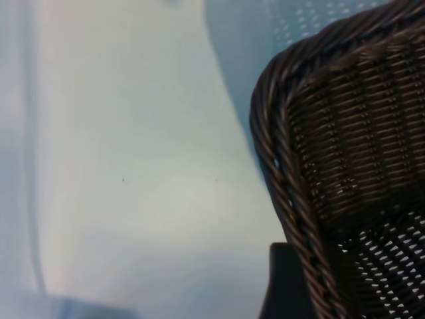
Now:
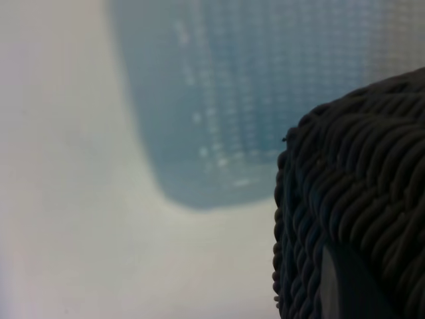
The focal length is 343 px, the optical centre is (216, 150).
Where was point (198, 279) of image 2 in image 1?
[237, 229]
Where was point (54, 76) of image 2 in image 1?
out of view
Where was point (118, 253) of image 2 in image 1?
[173, 169]
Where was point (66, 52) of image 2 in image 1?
out of view
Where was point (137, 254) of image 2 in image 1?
[190, 177]
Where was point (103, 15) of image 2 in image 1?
out of view
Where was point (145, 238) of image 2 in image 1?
[204, 163]
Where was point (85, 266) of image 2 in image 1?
[138, 171]
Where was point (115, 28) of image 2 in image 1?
out of view
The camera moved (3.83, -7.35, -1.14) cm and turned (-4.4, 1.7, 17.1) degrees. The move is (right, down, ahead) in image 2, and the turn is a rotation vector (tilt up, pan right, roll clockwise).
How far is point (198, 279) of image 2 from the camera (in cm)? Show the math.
Same point in image 1: (237, 229)
Lens distortion: small
With the camera's turn undone = (237, 229) rotated by (4.4, -1.7, -17.1) degrees = (245, 194)
Parallax in y = 194 − 279 = -85 px
Pixels from centre = 194 − 150 = 44 px
Depth = (focal length × move down − pixels from centre × move ahead) ÷ parallax = (343 × (-7.35) − 44 × (-1.14)) ÷ (-85) = (-2521.05 − (-50.16)) ÷ (-85) = -2470.89 ÷ (-85) = 29.1 cm
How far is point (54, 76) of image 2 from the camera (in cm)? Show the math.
Same point in image 1: out of view, so can't triangulate
Depth by eye ≈ 20.1 cm
